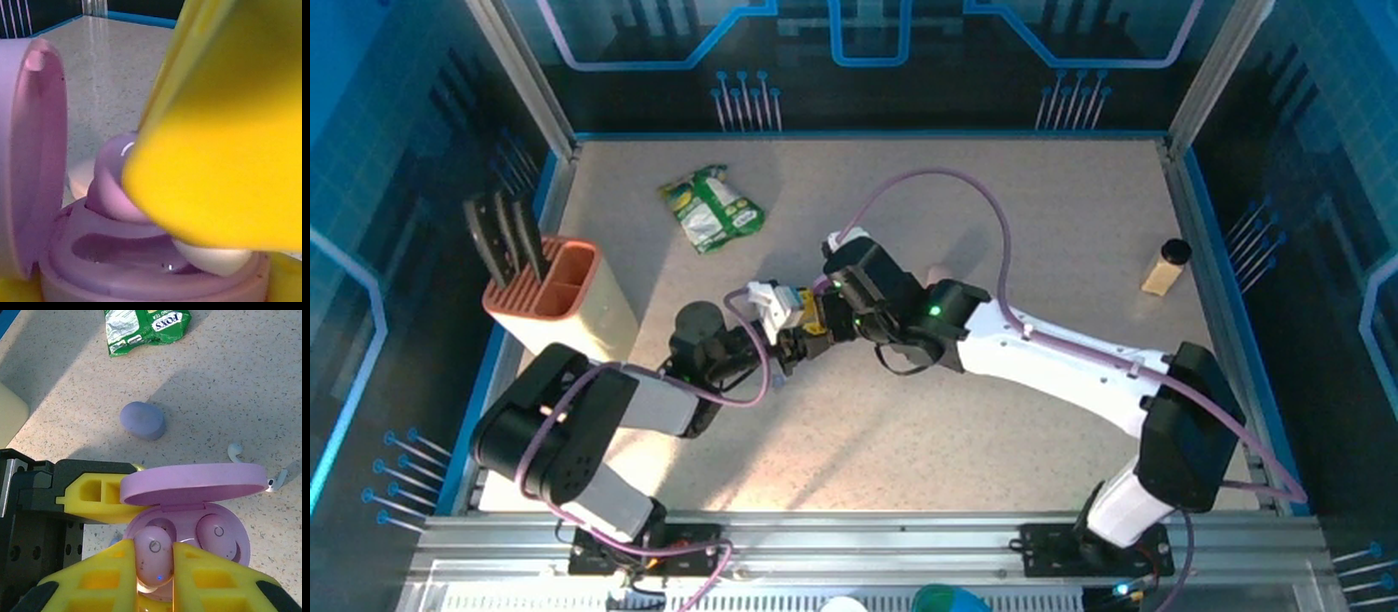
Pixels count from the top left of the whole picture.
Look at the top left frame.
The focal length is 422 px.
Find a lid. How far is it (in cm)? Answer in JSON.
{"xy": [10, 158], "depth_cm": 5.2}
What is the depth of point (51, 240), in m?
0.070
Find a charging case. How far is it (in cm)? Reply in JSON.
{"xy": [149, 294], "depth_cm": 5.6}
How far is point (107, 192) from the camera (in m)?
0.067
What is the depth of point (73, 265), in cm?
6.1
